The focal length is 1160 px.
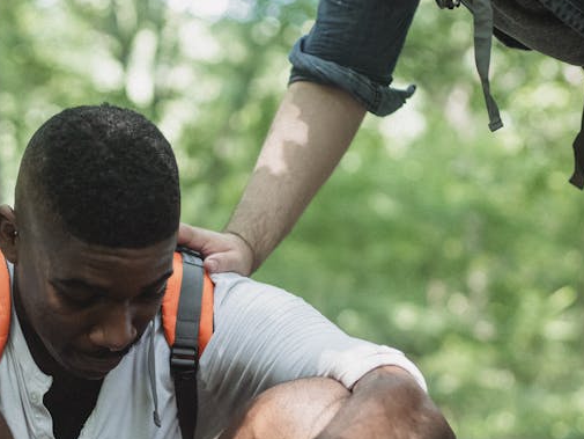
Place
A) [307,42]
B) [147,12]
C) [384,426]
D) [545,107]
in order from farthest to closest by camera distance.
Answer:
[147,12]
[545,107]
[307,42]
[384,426]

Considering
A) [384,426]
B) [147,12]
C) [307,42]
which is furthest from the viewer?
[147,12]

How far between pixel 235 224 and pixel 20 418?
77cm

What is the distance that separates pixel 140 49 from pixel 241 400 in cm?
1908

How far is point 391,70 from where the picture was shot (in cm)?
317

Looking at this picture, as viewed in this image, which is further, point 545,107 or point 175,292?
point 545,107

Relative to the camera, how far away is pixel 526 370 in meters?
18.6

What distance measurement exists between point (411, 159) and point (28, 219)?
13891mm

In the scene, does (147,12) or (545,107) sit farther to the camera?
(147,12)

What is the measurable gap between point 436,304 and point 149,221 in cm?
1554

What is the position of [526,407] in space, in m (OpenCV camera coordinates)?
(2.98, 2.38, 14.72)

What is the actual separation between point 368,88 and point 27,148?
0.96 meters

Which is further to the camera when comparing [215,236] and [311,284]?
[311,284]

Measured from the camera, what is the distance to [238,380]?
260 cm

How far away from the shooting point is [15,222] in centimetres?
253

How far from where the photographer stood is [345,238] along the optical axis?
16.1 m

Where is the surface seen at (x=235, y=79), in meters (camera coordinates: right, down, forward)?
(-0.90, -2.20, 18.41)

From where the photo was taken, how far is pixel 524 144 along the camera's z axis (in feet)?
47.3

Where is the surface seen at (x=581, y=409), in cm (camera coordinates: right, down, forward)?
(347, 228, 1395)

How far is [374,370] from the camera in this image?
2383 millimetres

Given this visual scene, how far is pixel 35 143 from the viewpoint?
98.7 inches

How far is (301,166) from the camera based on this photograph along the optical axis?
303 centimetres

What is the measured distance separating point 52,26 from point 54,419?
20100 mm
